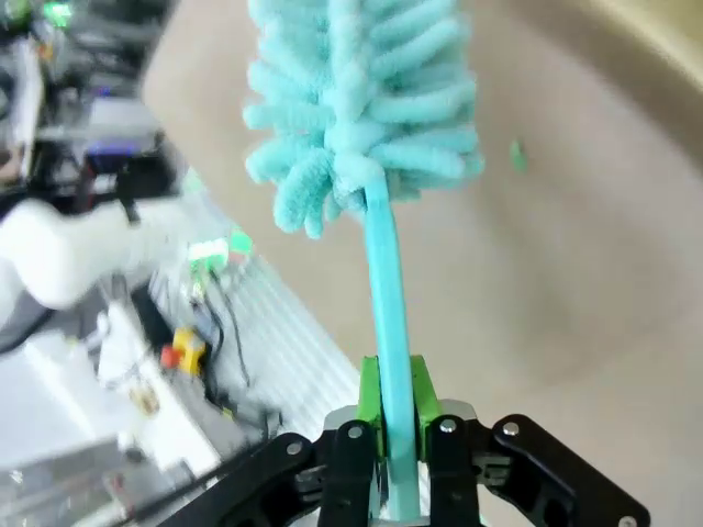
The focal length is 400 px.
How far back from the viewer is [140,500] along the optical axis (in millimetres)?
832

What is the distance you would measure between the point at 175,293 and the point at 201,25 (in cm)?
59.1

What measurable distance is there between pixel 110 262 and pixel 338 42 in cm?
54.0

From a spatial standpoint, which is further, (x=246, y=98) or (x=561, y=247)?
(x=246, y=98)

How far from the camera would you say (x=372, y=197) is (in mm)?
127

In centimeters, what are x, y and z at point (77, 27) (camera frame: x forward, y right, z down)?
(118.0, -112.5, -104.0)

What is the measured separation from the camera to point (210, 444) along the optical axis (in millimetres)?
753

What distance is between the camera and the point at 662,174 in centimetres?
22.7

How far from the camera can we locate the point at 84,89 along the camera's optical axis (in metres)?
1.525

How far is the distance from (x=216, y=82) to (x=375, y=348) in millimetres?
400

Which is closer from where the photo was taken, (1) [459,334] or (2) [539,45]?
(2) [539,45]

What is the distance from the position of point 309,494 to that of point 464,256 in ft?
0.908

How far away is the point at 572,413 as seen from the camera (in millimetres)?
300

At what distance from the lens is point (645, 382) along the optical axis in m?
0.257

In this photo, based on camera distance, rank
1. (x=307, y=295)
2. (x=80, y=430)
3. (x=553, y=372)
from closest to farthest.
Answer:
(x=553, y=372), (x=307, y=295), (x=80, y=430)

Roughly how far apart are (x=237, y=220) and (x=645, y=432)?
1.678 feet

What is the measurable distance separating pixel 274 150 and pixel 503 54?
25.1cm

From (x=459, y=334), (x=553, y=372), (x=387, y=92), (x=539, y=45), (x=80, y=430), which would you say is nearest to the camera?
(x=387, y=92)

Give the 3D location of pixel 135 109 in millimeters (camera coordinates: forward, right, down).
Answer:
(1757, -1075, -852)

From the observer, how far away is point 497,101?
0.965ft

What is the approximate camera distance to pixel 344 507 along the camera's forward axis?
81 millimetres

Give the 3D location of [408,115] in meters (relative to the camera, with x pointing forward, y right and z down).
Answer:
(0.126, 0.022, -0.053)

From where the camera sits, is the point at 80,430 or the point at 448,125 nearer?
the point at 448,125
